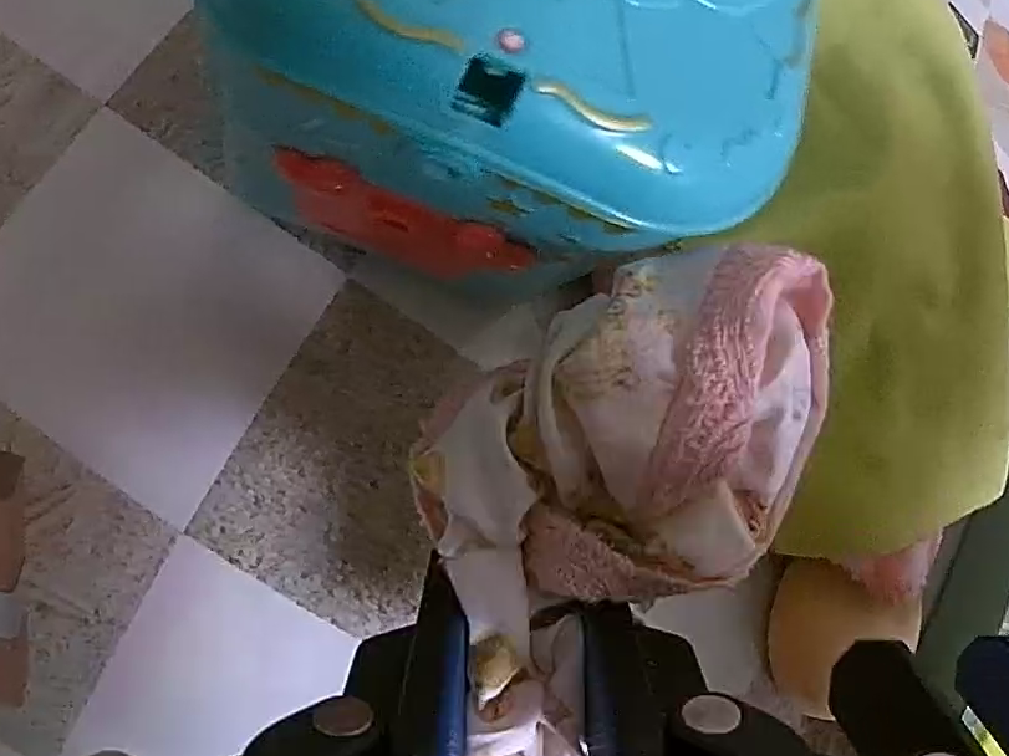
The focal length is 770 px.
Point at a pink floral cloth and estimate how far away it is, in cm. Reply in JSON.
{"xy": [630, 461], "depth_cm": 9.5}
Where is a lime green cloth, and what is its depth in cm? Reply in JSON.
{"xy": [892, 185], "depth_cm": 14.2}
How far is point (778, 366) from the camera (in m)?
0.10
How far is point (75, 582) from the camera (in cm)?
12.9
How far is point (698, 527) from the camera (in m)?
0.10
